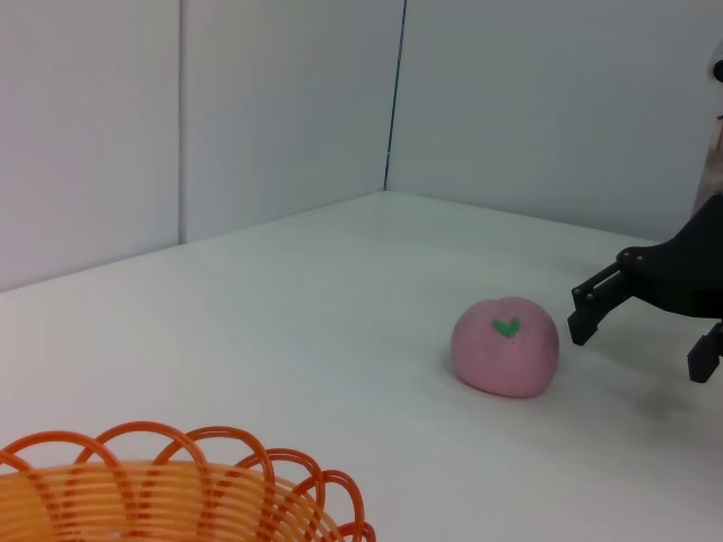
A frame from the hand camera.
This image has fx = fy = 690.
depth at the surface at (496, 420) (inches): 14.3
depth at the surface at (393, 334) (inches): 18.1
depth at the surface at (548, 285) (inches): 22.8
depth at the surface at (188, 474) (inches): 10.1
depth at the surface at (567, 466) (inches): 12.9
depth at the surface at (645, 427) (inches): 14.5
